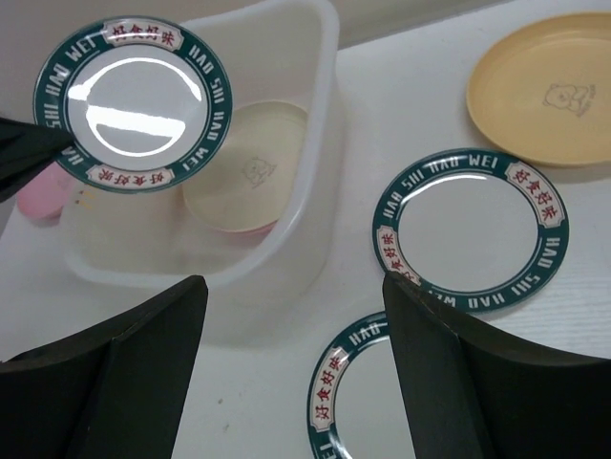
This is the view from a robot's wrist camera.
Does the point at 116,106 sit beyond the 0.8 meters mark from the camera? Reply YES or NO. NO.
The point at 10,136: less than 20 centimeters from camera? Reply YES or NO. NO.
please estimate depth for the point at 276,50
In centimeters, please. Roughly 47.0 centimeters.
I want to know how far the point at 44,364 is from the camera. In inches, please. Roughly 2.5 inches.
